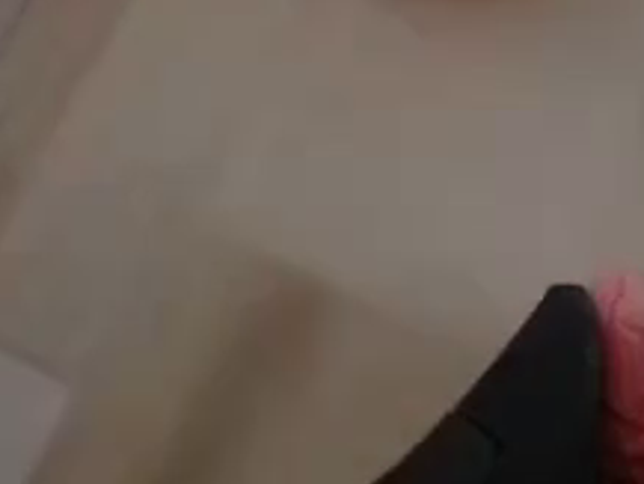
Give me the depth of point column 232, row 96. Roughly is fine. About 14 cm
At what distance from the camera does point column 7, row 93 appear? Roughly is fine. About 14 cm
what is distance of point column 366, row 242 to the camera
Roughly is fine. About 14 cm
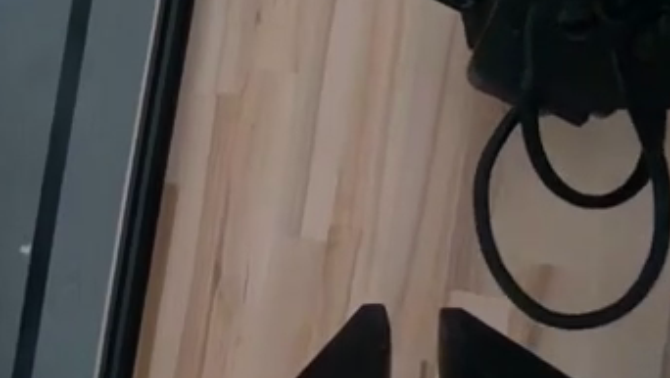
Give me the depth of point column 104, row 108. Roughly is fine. About 172 cm
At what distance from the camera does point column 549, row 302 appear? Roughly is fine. About 40 cm
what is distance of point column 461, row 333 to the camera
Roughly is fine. About 9 cm
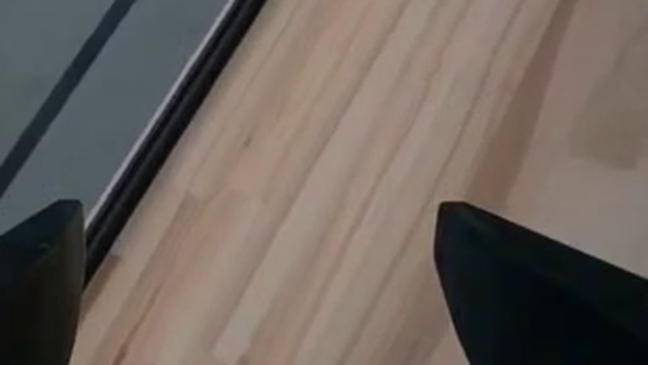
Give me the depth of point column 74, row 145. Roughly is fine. About 176 cm
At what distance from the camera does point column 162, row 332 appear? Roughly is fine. About 54 cm
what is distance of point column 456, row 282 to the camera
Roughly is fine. About 11 cm
